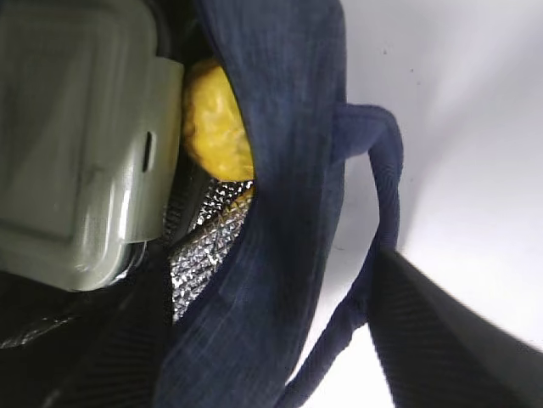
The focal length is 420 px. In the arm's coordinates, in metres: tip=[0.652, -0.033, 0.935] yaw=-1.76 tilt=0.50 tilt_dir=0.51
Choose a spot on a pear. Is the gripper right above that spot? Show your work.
Pear: at (216, 119)
Where the gripper would land: (341, 220)
Gap right in the picture ≈ -0.053 m
Gap up in the picture ≈ 0.056 m
Picture right, in the arm's axes = (cos(yaw), sin(yaw)) = (cos(-1.76), sin(-1.76)) = (-0.188, -0.982)
Picture up, in the arm's axes = (-sin(yaw), cos(yaw)) = (0.982, -0.188)
Move = gap right × picture right + gap up × picture up = -0.053 × (-0.188, -0.982) + 0.056 × (0.982, -0.188) = (0.065, 0.042) m
New position = tip + move = (0.652, -0.033) + (0.065, 0.042) = (0.717, 0.009) m
Length of the move = √(0.065² + 0.042²) = 0.077 m
Lined up (within 0.02 m)? 0.077 ≥ 0.02, so no
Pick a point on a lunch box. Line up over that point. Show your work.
Lunch box: at (77, 144)
Where the gripper would land: (341, 220)
Gap right in the picture ≈ -0.104 m
Gap up in the picture ≈ 0.042 m
Picture right, in the arm's axes = (cos(yaw), sin(yaw)) = (cos(-1.76), sin(-1.76)) = (-0.188, -0.982)
Picture up, in the arm's axes = (-sin(yaw), cos(yaw)) = (0.982, -0.188)
Move = gap right × picture right + gap up × picture up = -0.104 × (-0.188, -0.982) + 0.042 × (0.982, -0.188) = (0.061, 0.094) m
New position = tip + move = (0.652, -0.033) + (0.061, 0.094) = (0.713, 0.061) m
Length of the move = √(0.061² + 0.094²) = 0.112 m
Lined up already (within 0.02 m)? 0.112 ≥ 0.02, so no
